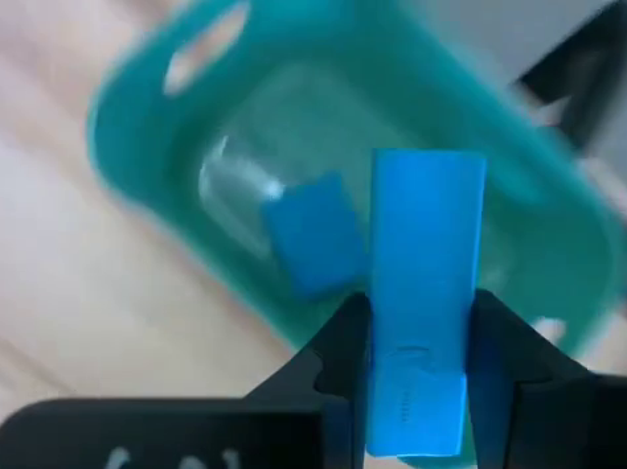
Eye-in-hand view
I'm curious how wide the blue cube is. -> 3.2 cm.
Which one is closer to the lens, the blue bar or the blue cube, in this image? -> The blue bar.
